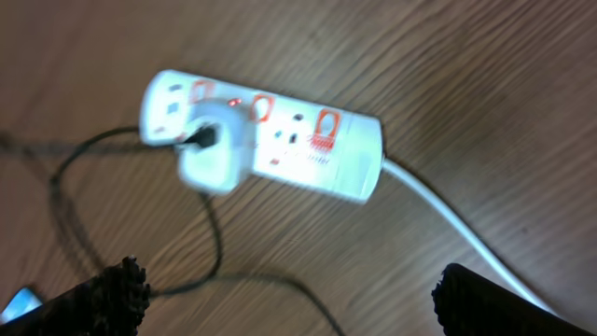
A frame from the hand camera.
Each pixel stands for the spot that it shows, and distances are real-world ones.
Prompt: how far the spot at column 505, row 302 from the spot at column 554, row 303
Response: I'd say 25.9 cm.

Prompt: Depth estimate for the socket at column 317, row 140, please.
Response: Close to 23.5 cm.

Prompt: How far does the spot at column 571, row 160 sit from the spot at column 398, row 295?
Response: Estimated: 17.5 cm.

